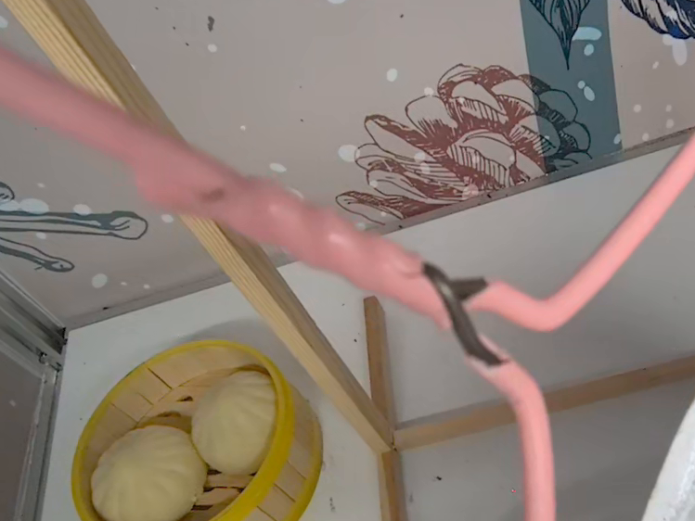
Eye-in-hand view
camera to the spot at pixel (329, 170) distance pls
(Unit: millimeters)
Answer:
661 mm
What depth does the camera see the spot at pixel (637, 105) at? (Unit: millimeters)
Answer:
630 mm
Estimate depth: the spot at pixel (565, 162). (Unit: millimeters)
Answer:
665 mm
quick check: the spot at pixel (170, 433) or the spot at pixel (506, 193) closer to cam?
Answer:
the spot at pixel (170, 433)
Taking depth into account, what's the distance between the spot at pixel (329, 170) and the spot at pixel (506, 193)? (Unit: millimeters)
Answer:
184 mm
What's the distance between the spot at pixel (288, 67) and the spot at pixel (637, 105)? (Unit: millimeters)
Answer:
349 mm
